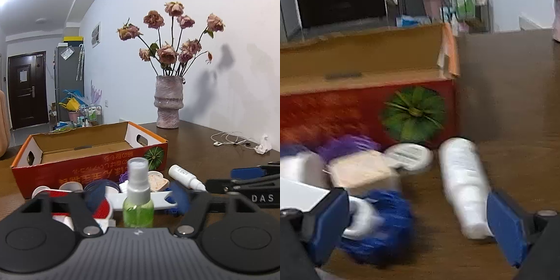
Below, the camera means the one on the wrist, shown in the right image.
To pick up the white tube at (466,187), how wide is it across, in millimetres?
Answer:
About 32mm.
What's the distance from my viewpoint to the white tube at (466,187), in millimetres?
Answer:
About 249mm.
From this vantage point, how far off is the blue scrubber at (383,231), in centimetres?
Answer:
About 21.4cm.
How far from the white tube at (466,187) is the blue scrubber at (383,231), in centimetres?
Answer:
About 6.8cm.
